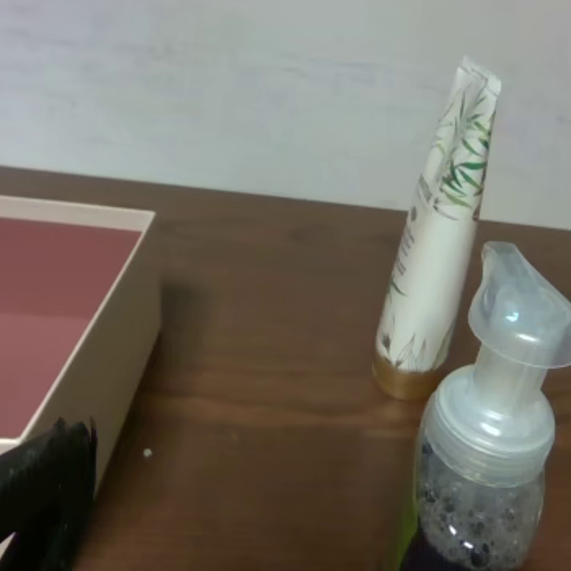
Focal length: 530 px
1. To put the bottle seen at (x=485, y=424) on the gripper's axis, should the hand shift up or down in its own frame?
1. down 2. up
1
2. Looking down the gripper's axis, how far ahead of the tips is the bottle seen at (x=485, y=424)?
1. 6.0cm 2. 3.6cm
1
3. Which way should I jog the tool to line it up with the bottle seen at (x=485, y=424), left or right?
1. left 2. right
2
